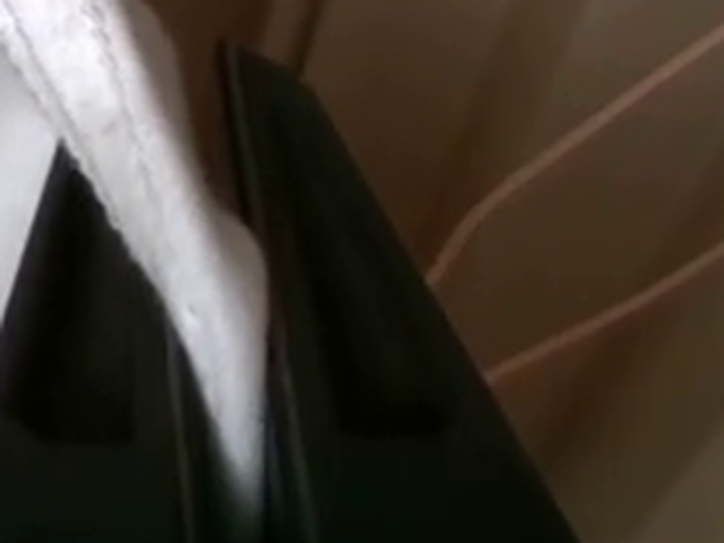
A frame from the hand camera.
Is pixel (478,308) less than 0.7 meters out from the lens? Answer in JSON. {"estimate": false}
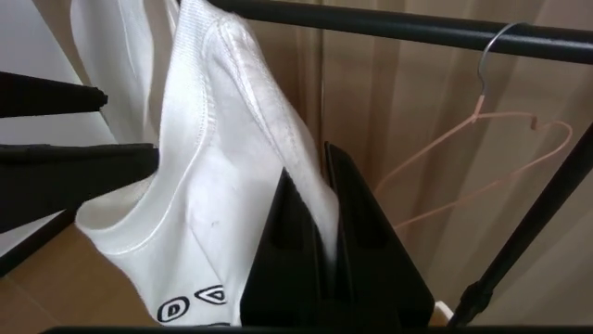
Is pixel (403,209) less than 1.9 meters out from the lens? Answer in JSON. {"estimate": true}
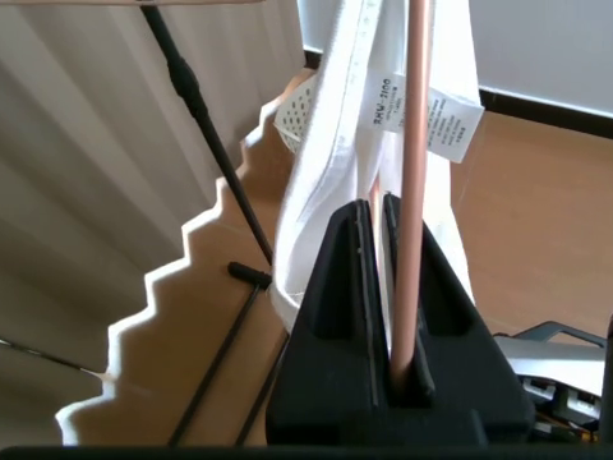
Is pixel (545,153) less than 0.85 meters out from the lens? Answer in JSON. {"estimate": false}
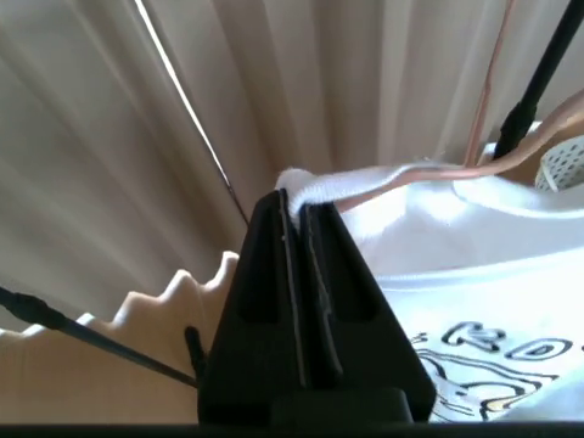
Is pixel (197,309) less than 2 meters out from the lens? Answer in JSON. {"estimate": true}
